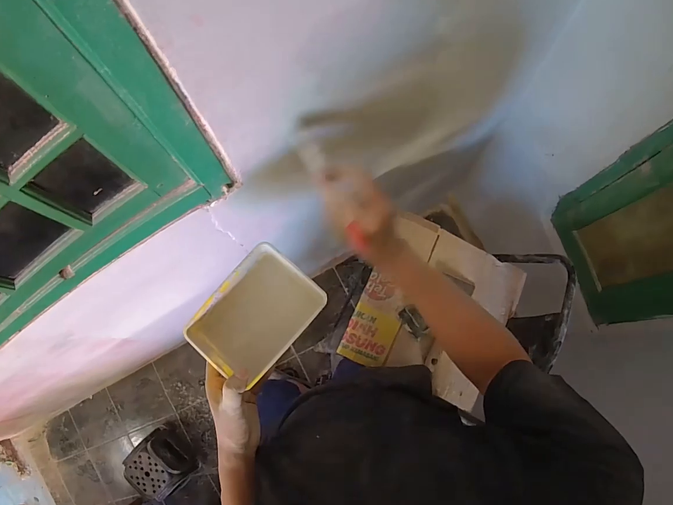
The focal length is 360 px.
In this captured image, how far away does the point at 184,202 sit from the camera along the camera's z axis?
0.498m

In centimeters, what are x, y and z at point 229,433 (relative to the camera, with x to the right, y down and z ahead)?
(-12.7, 22.1, 38.6)

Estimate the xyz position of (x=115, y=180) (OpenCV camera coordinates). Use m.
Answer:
(-0.279, -0.101, 0.395)

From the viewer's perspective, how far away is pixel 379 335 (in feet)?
2.323

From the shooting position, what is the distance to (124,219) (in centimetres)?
44.7

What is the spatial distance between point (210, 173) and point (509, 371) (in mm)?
464

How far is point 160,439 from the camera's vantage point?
3.907 feet

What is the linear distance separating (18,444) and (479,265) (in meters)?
2.412

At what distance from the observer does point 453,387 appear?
68.3cm

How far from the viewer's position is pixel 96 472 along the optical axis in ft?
4.023

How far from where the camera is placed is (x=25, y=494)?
45.90 inches

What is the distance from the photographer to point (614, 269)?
2.471ft

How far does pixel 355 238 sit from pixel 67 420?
1813mm

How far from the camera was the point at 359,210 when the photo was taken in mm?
438

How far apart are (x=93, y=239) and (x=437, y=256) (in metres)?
0.646

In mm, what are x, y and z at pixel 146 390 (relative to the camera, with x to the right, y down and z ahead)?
(-841, 612, 1362)
